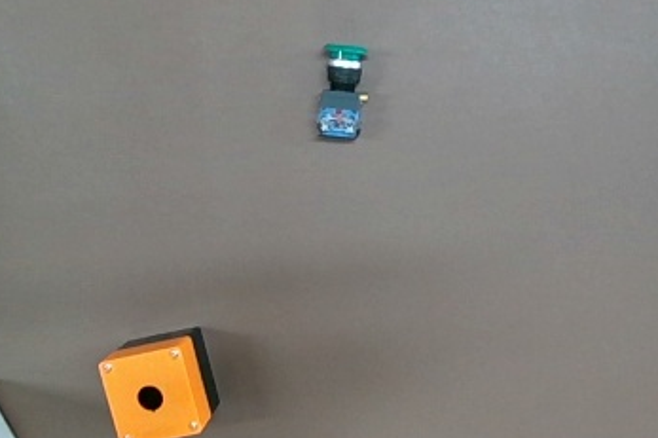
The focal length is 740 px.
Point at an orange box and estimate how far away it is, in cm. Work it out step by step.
Pixel: (160, 387)
Endpoints: (109, 399), (211, 377)
Apparent size = √((211 − 109)² + (399 − 377)²) = 104 px
Actual size ≈ 8.5 cm
Distance from the camera = focal length × actual size ÷ apparent size = 740 × 8.5 ÷ 104 = 60.5 cm
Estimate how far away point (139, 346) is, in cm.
65.3
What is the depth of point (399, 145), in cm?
64.8
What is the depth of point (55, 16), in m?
0.636
